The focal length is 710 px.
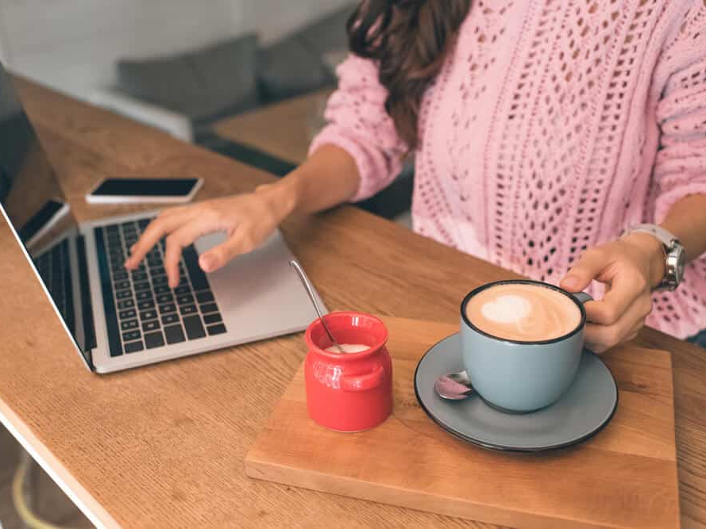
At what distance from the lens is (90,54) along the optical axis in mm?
3089

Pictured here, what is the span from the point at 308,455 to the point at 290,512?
1.9 inches

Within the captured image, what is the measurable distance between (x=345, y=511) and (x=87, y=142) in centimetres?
103

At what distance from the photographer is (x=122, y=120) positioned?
57.4 inches

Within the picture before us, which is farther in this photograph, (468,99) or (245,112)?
(245,112)

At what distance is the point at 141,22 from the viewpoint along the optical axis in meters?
3.24

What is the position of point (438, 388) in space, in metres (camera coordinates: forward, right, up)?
(0.63, 0.08, -0.11)

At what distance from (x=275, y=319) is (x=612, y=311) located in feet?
1.19

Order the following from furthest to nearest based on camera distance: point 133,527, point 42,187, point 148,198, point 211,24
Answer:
point 211,24 > point 148,198 > point 42,187 > point 133,527

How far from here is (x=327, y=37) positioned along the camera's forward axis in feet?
12.3

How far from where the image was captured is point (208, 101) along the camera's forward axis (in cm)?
339

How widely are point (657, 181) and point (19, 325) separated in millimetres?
869

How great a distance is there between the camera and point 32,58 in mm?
2873

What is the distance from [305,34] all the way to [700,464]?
11.3 feet

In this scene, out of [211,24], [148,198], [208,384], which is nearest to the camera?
[208,384]

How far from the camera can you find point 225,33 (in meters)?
3.61

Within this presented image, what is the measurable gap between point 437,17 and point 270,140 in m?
1.31

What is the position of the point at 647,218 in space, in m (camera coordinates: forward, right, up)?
(1.06, 0.44, 0.07)

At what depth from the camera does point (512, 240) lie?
1.09 m

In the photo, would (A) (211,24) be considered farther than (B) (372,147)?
Yes

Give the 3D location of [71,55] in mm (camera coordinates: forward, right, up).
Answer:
(3022, -1209, 895)

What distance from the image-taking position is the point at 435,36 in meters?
1.05
